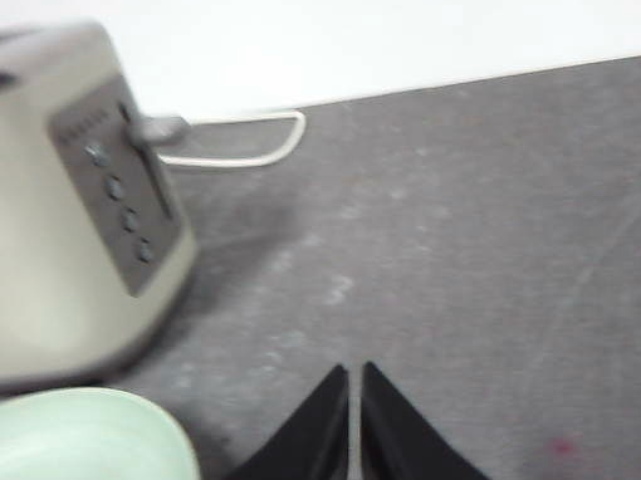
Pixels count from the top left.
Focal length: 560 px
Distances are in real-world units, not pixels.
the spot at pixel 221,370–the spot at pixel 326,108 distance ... 45.1 centimetres
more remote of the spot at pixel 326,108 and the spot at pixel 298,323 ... the spot at pixel 326,108
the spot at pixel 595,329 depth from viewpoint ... 29.2 centimetres
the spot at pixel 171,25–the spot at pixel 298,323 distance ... 49.5 centimetres
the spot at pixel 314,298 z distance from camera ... 37.5 centimetres
